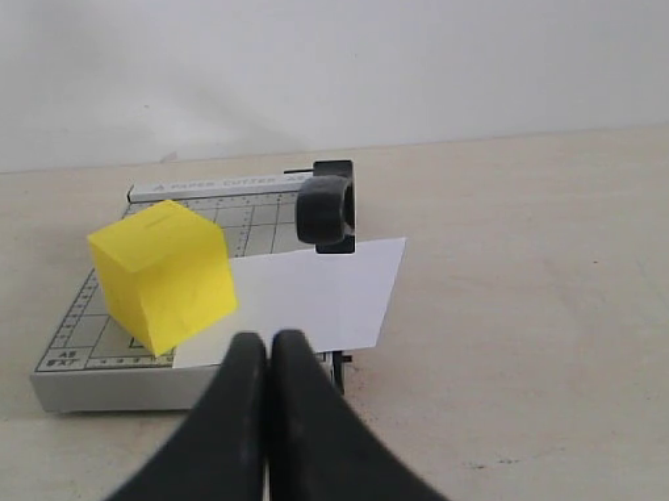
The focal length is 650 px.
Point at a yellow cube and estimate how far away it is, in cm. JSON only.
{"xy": [161, 258], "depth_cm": 36.2}
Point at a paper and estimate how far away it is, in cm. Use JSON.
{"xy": [333, 297], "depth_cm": 40.8}
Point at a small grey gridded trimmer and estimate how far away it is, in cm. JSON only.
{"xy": [93, 368], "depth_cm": 38.2}
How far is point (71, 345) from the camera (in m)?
0.404
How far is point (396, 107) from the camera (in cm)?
66.2
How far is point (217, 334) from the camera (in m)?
0.392
